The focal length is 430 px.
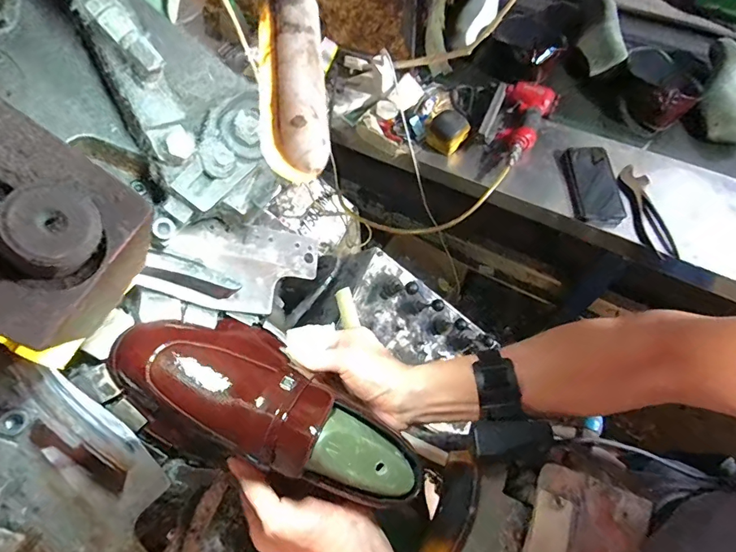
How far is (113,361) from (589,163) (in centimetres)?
86.3

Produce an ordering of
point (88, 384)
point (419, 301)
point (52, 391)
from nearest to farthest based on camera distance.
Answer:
1. point (52, 391)
2. point (88, 384)
3. point (419, 301)

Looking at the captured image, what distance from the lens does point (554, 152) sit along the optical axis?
895 mm

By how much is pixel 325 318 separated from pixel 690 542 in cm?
54.7

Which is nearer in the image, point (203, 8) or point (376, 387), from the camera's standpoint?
point (376, 387)

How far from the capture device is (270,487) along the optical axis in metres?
0.36

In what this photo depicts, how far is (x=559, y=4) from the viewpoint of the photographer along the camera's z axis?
3.516ft

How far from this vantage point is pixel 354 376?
39.7 cm

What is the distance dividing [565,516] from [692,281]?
589 mm

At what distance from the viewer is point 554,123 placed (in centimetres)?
93.8

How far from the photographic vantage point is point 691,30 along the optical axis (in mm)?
1034

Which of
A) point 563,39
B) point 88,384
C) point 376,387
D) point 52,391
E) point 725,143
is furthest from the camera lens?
point 563,39

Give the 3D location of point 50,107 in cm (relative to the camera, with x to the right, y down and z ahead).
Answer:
(-21.7, -11.5, 29.5)

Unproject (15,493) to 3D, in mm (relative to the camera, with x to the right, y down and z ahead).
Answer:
(-232, 143, 285)

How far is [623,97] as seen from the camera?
0.95 meters

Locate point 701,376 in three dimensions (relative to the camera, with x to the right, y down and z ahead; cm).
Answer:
(26.2, 7.9, 34.0)

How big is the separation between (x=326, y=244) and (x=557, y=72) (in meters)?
0.65

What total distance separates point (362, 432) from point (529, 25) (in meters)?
1.13

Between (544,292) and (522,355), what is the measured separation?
3.736 ft

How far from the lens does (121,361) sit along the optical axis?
1.109 feet

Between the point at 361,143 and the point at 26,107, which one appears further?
the point at 361,143

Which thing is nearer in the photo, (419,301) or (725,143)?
(419,301)

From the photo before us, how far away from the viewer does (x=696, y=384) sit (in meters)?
0.34
